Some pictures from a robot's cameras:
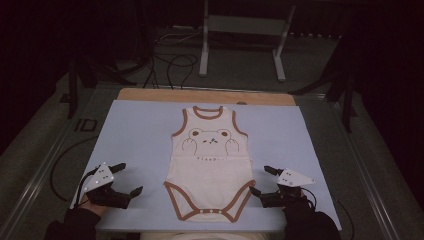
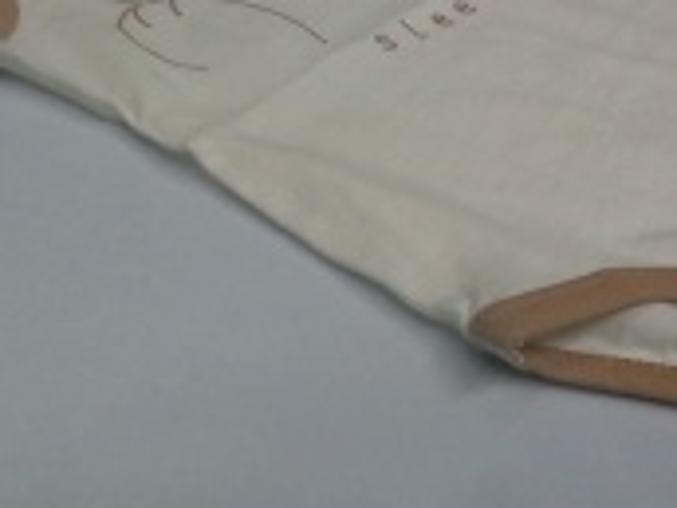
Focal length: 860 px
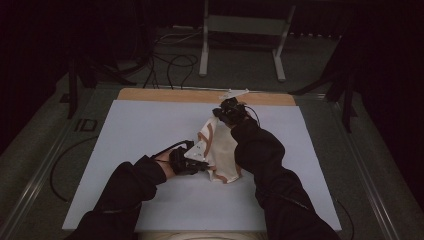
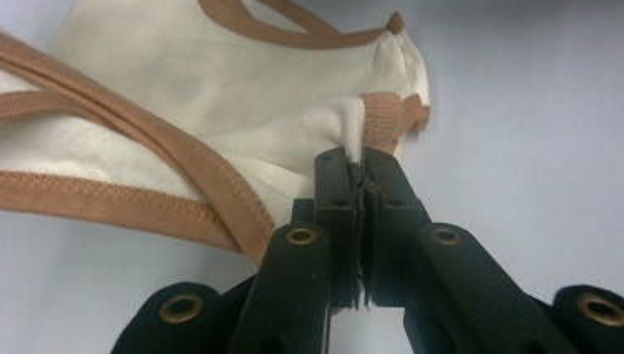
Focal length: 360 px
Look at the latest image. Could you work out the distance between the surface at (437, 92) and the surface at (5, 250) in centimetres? Roughly 23.7 cm.
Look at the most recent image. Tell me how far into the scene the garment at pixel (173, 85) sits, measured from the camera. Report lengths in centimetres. About 21.3 cm.
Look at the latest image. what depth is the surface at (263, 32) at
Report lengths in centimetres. It's 21.8 cm away.
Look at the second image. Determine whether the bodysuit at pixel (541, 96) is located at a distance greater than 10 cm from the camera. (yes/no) Yes.
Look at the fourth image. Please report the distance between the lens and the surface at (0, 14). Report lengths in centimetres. 26.2 cm from the camera.
